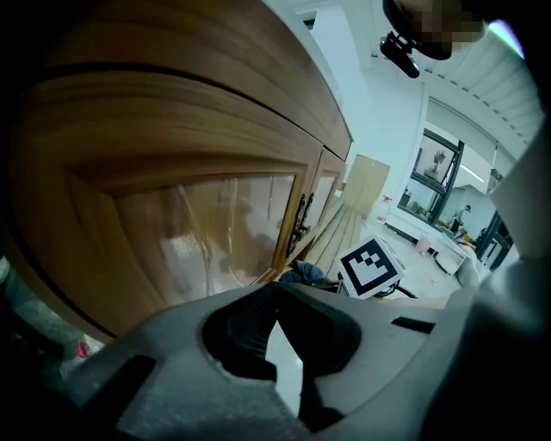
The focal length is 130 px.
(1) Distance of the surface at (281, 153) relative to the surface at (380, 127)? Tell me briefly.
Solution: Estimated: 2.621 m.
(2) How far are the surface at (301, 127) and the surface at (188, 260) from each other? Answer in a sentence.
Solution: That's roughly 0.159 m.
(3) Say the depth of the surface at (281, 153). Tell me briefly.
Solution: Around 0.111 m.
